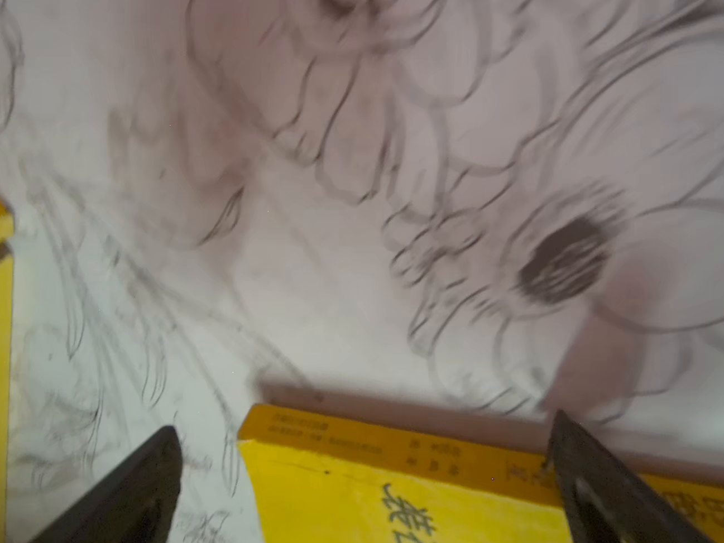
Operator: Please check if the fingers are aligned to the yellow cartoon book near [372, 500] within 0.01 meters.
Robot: nope
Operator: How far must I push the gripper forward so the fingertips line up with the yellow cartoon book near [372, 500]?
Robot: 0.006 meters
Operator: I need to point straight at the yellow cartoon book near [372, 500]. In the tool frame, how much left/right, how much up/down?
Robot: 0.003 meters to the right, then 0.032 meters down
